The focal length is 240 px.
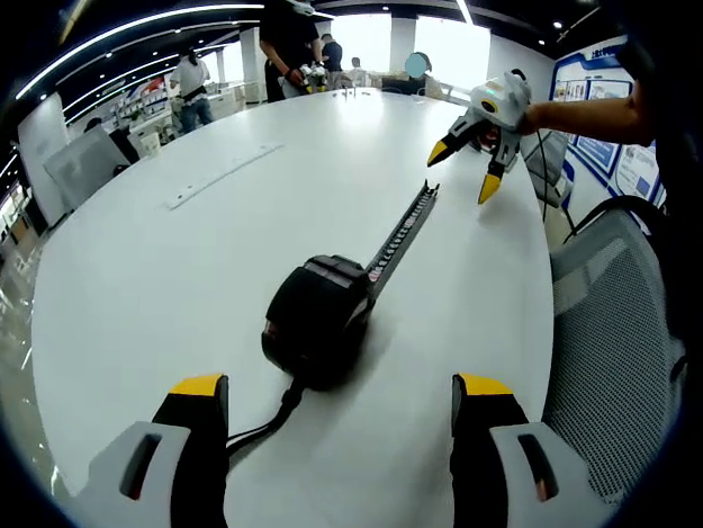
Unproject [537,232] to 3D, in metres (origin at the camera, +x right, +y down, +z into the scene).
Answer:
(0.326, -0.057, 0.322)

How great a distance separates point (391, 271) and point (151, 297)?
28.4 centimetres

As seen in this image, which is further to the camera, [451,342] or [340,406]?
[451,342]

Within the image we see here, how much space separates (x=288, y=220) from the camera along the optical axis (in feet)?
0.988

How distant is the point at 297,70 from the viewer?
1041 mm

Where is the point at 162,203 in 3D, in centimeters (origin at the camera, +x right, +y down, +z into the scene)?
(-36.5, -12.0, 34.2)

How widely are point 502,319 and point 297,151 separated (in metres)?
0.487

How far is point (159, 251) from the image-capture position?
0.256 meters

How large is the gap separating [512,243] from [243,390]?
378mm

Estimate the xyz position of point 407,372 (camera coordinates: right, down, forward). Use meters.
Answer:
(0.046, 0.089, 0.178)

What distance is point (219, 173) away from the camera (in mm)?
404

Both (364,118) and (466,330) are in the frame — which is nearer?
(466,330)

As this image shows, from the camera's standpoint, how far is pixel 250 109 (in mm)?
906

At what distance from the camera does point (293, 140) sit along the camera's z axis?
0.529 m

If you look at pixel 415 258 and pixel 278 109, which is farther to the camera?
pixel 278 109

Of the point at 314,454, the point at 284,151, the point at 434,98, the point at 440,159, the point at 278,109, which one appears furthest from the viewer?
the point at 434,98

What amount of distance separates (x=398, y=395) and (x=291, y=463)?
9.9cm

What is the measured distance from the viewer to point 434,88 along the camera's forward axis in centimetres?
145.3

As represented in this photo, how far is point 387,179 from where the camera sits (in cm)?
38.7

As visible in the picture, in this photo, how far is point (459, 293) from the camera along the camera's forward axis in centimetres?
23.3

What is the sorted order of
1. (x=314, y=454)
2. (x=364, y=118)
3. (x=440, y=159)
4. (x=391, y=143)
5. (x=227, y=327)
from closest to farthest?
1. (x=314, y=454)
2. (x=227, y=327)
3. (x=440, y=159)
4. (x=391, y=143)
5. (x=364, y=118)

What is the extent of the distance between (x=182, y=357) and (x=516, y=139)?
498 mm

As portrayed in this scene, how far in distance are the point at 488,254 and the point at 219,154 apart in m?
0.607
